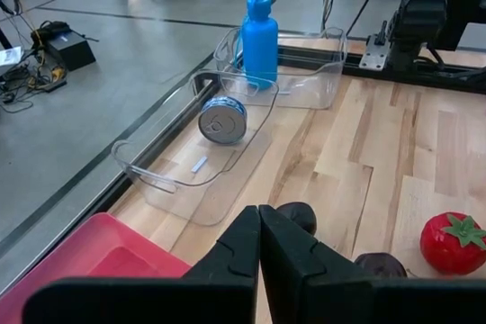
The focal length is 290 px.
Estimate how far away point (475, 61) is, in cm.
64.3
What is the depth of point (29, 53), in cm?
290.8
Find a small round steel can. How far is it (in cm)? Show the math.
Pixel: (222, 121)
Edges: (198, 120), (246, 120)
Apparent span = 246 - 198 = 48 px
Real span ≈ 8.4 cm
Depth = focal length · real span / apparent span = 290 · 8.4 / 48 = 50.8 cm
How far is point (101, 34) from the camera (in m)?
3.38
